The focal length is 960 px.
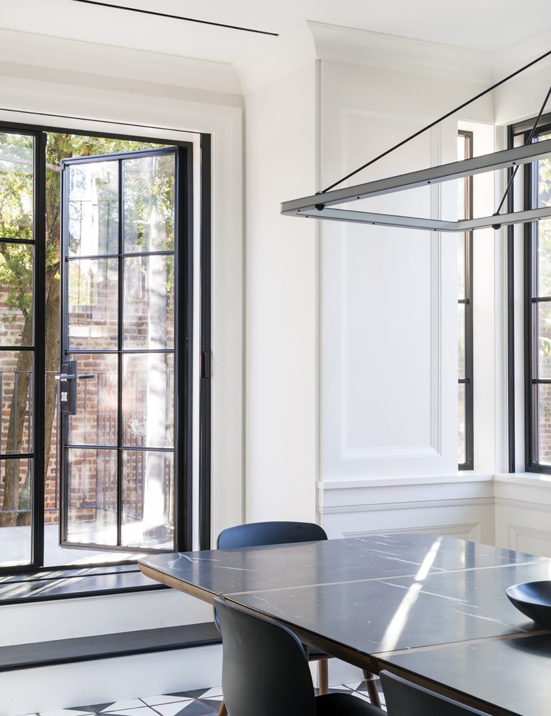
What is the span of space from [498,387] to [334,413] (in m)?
1.00

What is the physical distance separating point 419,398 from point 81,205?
206 cm

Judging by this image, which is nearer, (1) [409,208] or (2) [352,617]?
(2) [352,617]

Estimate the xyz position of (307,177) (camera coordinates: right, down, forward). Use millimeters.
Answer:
(148, -839, 4508)

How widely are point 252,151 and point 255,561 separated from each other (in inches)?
99.7

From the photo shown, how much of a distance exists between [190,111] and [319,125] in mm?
808

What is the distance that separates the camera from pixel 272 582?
2852 millimetres

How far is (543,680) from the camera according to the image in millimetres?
1874

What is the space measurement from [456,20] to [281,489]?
2.32m

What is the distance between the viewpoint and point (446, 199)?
4.81 m

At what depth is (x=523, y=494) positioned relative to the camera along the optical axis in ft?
15.4

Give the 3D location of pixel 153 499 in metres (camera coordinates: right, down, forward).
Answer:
(-0.64, 0.75, 5.06)

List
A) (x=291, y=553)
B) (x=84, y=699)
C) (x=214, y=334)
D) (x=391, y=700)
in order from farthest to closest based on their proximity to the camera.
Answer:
(x=214, y=334) > (x=84, y=699) > (x=291, y=553) > (x=391, y=700)

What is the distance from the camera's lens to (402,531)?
15.2ft

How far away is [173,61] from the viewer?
487cm

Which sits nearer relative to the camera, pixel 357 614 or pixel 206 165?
pixel 357 614

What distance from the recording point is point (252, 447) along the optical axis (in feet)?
16.3

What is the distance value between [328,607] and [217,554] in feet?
2.81

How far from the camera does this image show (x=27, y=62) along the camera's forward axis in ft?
15.0

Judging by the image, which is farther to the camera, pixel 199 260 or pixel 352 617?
pixel 199 260

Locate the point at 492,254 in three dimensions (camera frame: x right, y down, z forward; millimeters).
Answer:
(1133, -541, 5027)

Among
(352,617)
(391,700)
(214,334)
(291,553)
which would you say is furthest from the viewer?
(214,334)

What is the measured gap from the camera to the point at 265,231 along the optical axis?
16.0ft
